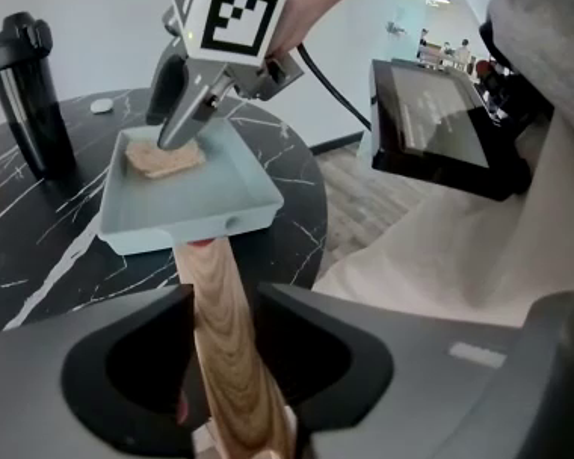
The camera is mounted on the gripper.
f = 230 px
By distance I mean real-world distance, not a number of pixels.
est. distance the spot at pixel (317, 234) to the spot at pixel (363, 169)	159 cm.
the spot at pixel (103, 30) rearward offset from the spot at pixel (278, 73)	18 cm.
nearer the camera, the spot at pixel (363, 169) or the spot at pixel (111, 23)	The spot at pixel (111, 23).
